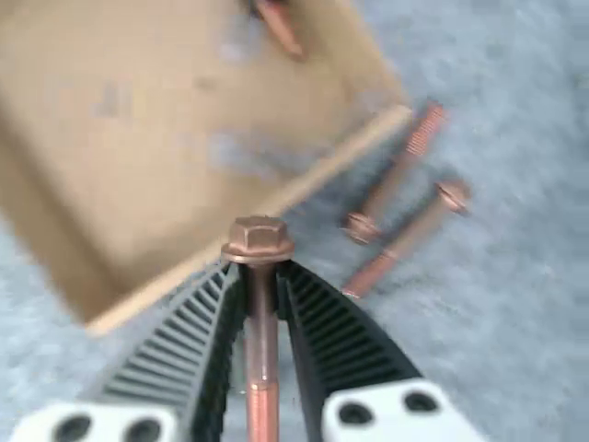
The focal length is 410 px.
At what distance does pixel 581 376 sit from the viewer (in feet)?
0.62

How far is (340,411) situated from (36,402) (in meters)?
0.19

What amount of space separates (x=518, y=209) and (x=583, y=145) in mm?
41

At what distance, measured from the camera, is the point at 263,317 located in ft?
0.41

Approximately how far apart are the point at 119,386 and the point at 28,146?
0.571 ft

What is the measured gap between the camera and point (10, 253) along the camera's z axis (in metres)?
0.20

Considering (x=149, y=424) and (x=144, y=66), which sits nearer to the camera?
(x=149, y=424)

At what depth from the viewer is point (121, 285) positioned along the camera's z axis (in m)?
0.20

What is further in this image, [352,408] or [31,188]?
[31,188]

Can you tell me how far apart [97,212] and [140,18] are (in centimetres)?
9.6

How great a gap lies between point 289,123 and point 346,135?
0.03 meters

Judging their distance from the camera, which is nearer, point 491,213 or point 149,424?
point 149,424

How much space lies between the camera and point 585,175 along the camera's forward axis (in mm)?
186

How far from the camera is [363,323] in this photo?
3.87 inches

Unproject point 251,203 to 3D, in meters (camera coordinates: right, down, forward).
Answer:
(-0.021, -0.011, 0.201)

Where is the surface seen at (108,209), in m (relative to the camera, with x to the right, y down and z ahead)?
(-0.092, -0.008, 0.206)

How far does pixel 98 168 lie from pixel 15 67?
6.5 centimetres

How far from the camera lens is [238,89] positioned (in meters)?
0.20

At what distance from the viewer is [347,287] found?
0.19 metres

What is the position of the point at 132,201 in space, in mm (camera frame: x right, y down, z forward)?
(-80, -12, 206)

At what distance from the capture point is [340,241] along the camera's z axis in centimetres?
19.5
